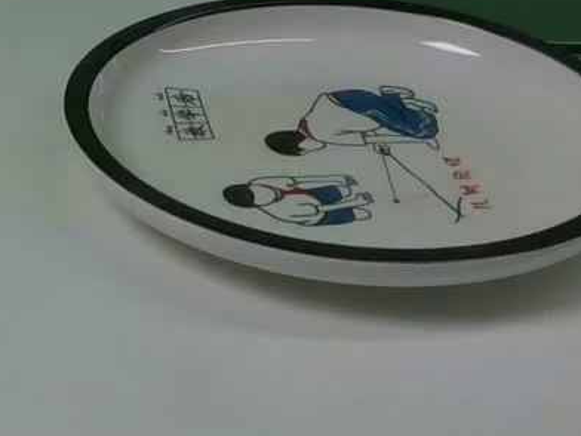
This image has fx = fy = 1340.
<question>Is it the surface at x=510, y=189 or the surface at x=329, y=3 that's farther from the camera?</question>
<answer>The surface at x=329, y=3 is further away.</answer>
<question>Can you tell how far the surface at x=445, y=291 is from the camera?</question>
<answer>The depth is 41.2 cm.</answer>
<question>Say which is nearer to the lens: the surface at x=390, y=209 or the surface at x=285, y=85.</question>
<answer>I'd say the surface at x=390, y=209.</answer>
